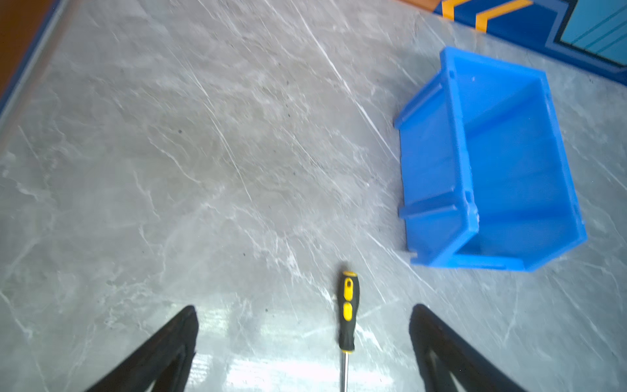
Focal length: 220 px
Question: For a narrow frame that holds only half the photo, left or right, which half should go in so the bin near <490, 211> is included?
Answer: right

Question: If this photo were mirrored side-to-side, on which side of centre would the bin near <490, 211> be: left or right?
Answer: left

